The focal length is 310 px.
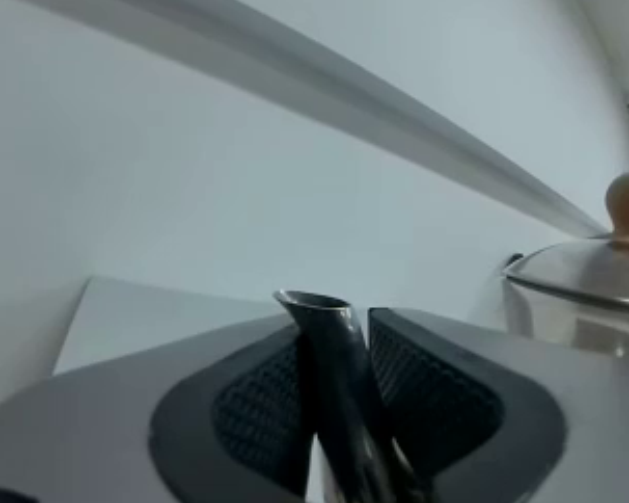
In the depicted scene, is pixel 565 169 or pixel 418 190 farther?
pixel 565 169

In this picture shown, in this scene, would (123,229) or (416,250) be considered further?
(416,250)

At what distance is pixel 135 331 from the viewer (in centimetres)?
59.7

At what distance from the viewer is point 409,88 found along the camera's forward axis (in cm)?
83.8

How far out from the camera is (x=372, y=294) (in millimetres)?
1185

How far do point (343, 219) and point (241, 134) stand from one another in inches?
16.94

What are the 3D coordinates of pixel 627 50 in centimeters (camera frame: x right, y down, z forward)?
(279.5, -156.8, 158.3)

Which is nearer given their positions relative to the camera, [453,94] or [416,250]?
[453,94]

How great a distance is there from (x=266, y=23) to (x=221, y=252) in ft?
2.043

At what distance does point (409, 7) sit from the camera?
76.0 centimetres

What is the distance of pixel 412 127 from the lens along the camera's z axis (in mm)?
1061

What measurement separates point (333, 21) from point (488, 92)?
75.3 centimetres

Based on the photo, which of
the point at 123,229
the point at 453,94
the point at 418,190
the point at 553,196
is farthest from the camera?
the point at 553,196

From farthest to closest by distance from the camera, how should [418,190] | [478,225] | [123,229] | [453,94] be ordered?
[478,225] → [418,190] → [453,94] → [123,229]

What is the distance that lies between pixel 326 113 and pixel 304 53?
208 mm

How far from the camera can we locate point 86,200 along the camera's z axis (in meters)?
0.690

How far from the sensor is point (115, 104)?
2.134 ft

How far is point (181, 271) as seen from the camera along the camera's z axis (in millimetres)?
849

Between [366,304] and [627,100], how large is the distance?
386.4 cm

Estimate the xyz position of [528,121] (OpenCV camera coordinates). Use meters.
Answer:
(1.035, -0.575, 1.211)

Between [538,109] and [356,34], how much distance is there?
3.876 feet

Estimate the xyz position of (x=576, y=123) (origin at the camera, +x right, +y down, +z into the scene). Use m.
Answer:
(1.725, -0.738, 1.529)

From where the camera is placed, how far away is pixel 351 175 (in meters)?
1.009
